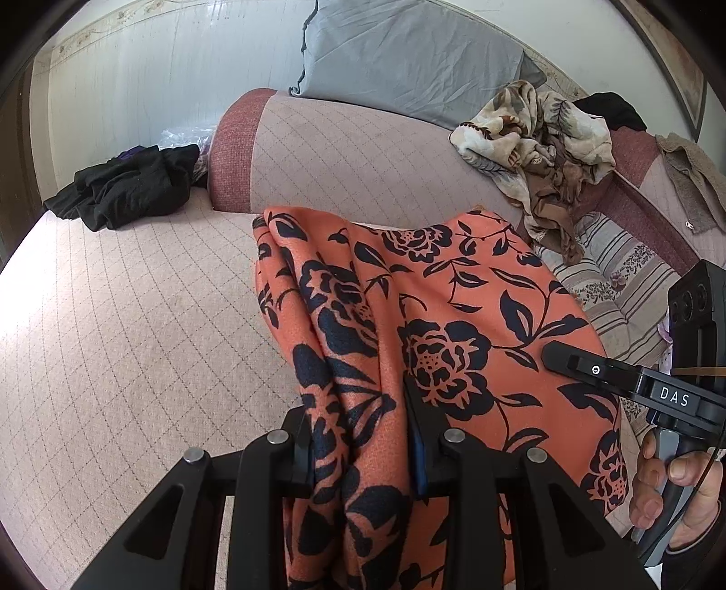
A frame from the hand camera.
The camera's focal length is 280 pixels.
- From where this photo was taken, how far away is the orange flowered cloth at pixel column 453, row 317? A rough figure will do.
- About 16 cm.
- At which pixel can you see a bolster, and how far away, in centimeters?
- column 345, row 168, 49 cm
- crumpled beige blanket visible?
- Yes.
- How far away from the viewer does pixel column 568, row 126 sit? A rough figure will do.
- About 44 cm.
